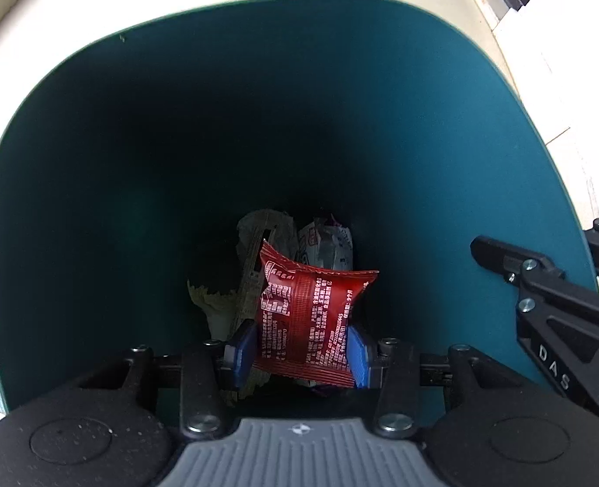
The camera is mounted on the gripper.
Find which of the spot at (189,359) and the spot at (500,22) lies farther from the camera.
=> the spot at (500,22)
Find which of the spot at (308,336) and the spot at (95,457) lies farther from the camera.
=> the spot at (308,336)
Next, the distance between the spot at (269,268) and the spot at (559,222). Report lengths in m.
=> about 0.127 m
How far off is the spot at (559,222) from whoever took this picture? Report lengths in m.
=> about 0.103 m
